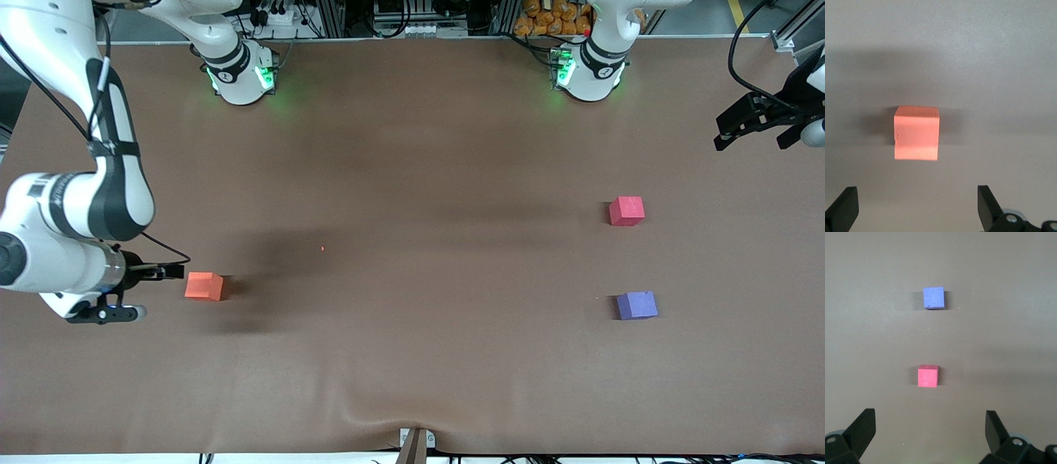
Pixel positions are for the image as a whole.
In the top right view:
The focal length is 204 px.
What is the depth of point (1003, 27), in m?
0.286
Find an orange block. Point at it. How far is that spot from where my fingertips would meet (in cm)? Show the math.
Where the fingertips would meet: pixel (918, 189), depth ~ 16.4 cm
Orange block: pixel (915, 133), depth ~ 27.3 cm
Ahead = object depth - fingertip depth = 27.3 - 16.4 = 10.9 cm
Right of the fingertips ~ -1.0 cm
Down from the fingertips ~ -3.6 cm
Distance = sqrt(ahead**2 + right**2 + down**2) = sqrt(10.9**2 + (-1.0)**2 + (-3.6)**2) = 11.5 cm
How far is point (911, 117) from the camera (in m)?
0.268
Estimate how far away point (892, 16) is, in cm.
27.9
